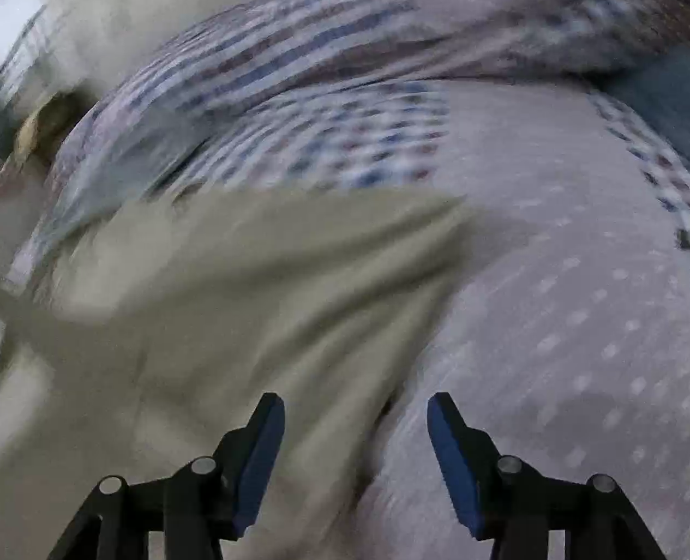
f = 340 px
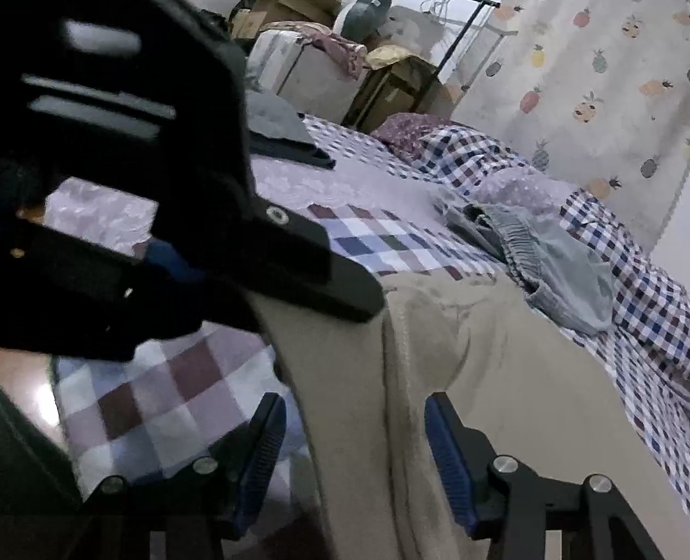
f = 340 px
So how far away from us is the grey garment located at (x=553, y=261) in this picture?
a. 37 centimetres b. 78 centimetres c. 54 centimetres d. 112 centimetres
c
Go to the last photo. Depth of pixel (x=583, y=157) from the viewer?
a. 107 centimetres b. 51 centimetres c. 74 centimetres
a
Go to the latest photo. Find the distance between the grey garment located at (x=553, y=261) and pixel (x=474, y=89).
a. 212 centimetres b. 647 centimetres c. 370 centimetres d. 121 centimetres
d
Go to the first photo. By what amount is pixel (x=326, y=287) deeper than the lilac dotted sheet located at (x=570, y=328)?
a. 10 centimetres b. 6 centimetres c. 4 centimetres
b
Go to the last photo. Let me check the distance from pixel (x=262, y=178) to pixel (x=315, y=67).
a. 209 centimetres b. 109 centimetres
b
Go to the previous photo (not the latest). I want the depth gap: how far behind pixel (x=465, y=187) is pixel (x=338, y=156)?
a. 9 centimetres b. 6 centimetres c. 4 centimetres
a
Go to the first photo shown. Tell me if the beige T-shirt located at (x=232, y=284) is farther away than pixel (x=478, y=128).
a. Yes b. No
b
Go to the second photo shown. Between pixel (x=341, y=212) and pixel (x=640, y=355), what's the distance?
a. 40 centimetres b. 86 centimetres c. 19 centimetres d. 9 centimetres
b
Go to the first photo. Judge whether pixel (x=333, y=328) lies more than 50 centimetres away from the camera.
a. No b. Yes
a
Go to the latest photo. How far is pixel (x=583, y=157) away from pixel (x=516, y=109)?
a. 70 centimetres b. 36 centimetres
b
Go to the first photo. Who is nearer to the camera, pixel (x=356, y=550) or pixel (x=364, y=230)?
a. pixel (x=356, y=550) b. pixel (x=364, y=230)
a
